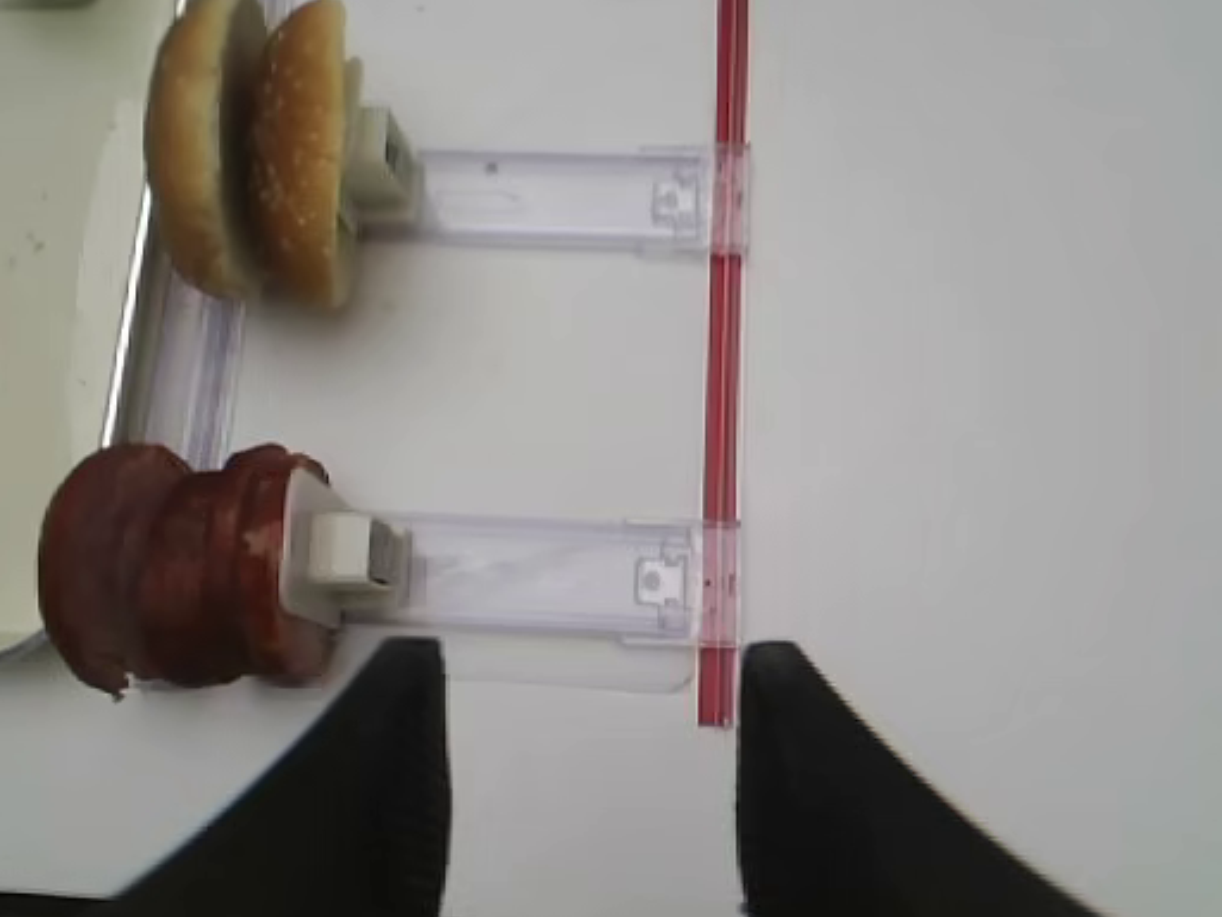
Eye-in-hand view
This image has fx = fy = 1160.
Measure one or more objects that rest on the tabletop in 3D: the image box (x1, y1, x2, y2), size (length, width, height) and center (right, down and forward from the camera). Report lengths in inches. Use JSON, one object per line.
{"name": "clear plastic rail", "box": [281, 474, 722, 648], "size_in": [4.4, 1.4, 2.0], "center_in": [-1.1, 1.2, 13.0]}

